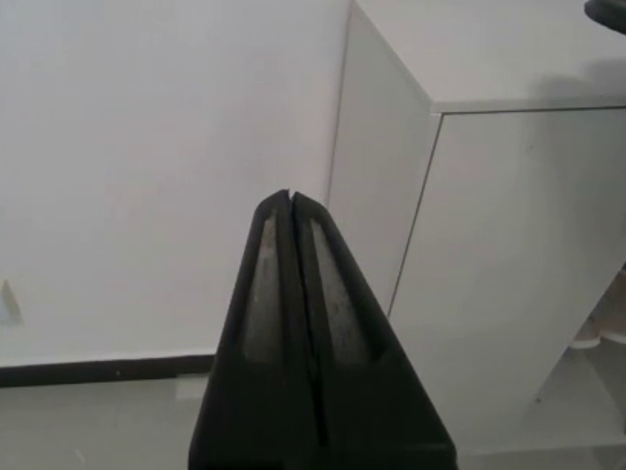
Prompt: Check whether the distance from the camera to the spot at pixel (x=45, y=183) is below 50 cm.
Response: No

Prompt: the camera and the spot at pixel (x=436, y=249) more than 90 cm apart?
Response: No

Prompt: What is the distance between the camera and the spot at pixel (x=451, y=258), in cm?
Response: Close to 55.2 cm.

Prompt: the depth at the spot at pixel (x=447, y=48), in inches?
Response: About 20.5 in.

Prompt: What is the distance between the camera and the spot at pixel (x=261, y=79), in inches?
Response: Roughly 28.4 in.

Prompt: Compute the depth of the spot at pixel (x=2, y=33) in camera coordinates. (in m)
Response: The camera is 0.614 m from the spot at pixel (x=2, y=33).

